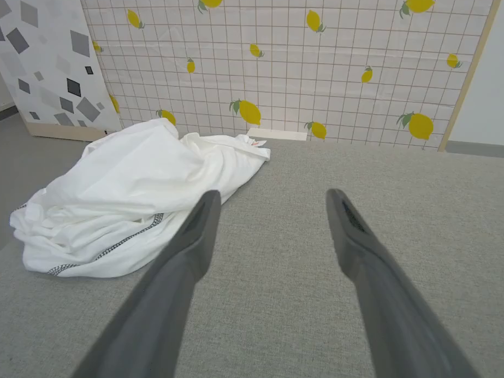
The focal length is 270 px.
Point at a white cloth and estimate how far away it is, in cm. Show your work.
Location: (97, 222)
Edge pixels: (35, 270), (201, 137)
Size in pixels = √((201 - 35)² + (270 - 137)²) = 213 px
Physical size ≈ 20.7 cm
Distance from the camera = focal length · physical size / size in pixels = 270 · 20.7 / 213 = 26.2 cm
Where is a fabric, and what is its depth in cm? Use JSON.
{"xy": [493, 226], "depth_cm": 28.0}
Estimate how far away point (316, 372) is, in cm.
18.0
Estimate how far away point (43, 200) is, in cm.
27.3
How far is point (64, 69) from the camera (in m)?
1.017
